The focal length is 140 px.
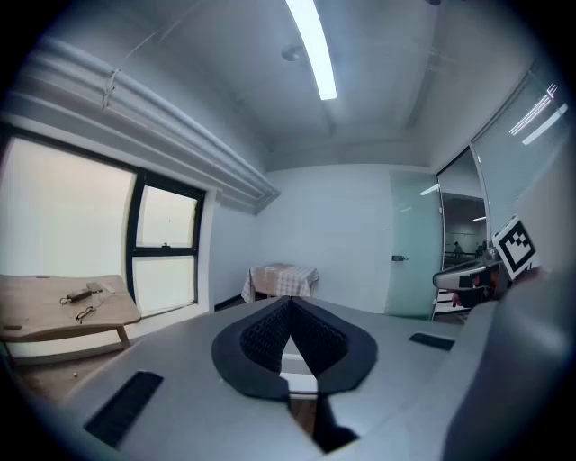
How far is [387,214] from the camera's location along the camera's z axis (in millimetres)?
1815

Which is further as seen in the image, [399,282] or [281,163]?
[281,163]

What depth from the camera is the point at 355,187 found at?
2.014 metres

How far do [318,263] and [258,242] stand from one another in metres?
1.161

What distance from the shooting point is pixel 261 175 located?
1833mm

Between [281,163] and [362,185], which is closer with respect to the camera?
[362,185]

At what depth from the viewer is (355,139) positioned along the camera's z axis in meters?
2.077

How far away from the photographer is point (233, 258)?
209.8cm

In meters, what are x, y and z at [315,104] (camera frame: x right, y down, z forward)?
(0.403, -2.016, 1.699)

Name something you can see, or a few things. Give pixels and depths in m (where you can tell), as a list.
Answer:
- cloth table (281, 282): 1.587 m
- chair (299, 370)

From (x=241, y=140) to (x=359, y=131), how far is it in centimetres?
214.0

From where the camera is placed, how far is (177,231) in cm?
148.3

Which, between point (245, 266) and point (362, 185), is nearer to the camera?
point (362, 185)

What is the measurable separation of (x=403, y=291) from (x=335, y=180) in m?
2.022

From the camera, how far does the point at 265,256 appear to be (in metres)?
2.449

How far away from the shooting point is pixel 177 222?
1476 mm

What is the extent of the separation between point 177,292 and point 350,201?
2869mm

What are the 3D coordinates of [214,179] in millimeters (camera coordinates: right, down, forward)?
(-1020, -692, 1641)
